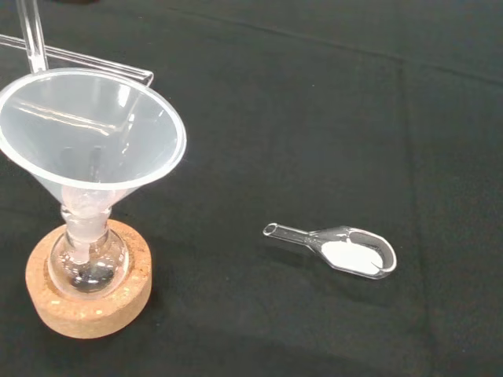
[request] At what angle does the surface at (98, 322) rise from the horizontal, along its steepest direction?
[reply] About 88°
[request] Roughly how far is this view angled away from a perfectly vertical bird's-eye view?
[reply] About 42°
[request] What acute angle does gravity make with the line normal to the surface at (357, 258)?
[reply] About 20°
